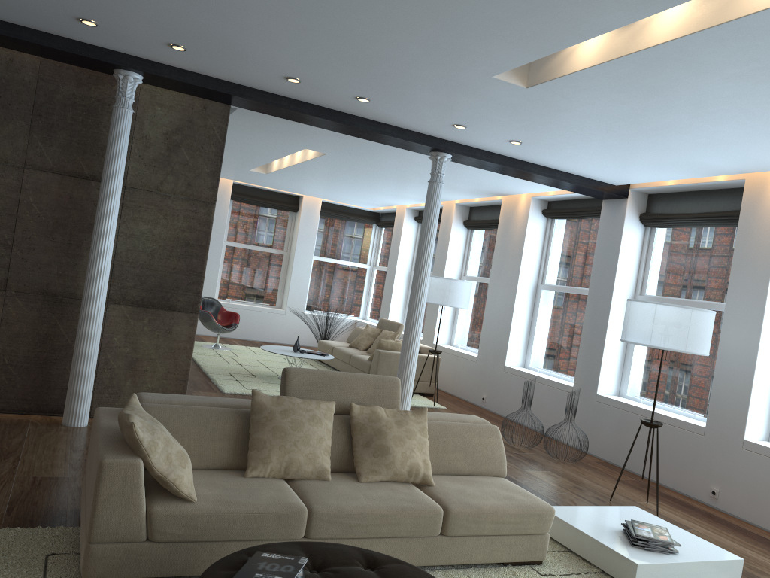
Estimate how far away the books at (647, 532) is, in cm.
418.9
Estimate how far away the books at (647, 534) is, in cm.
418.9
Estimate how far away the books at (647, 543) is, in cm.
419.0
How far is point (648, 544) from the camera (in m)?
4.18
